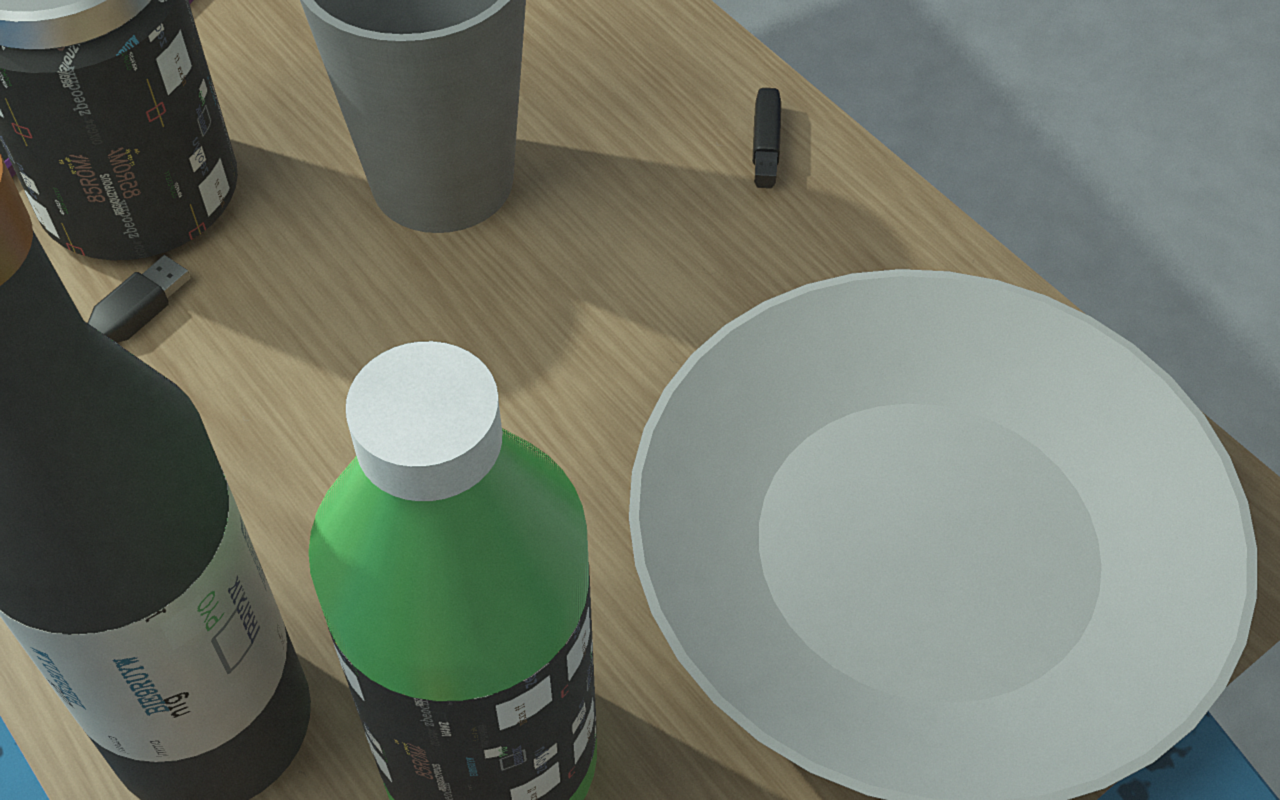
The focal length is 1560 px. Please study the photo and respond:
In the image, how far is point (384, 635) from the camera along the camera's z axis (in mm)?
334

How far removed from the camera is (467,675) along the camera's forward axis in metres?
0.340

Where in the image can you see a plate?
[943, 539]

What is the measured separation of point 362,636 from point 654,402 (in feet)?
0.679

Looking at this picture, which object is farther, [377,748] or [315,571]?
[377,748]

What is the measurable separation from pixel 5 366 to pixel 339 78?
9.36 inches

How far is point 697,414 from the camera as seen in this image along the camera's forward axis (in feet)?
1.643

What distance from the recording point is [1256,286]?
66.56 inches

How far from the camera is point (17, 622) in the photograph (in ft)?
1.155

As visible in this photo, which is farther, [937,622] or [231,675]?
[937,622]

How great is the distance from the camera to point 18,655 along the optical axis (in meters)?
0.472

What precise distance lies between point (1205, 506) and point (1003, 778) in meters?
0.115

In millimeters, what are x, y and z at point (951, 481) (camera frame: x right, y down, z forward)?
(101, 26, 505)

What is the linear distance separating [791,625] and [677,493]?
54 mm

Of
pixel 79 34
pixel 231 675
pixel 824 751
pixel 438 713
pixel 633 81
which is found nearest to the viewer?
pixel 438 713

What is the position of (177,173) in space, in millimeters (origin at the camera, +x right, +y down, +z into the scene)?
(-158, -78, 534)

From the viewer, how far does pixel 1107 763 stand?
430mm

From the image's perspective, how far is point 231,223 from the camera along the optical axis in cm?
57.1

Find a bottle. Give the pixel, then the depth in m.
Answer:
(457, 589), 0.326 m
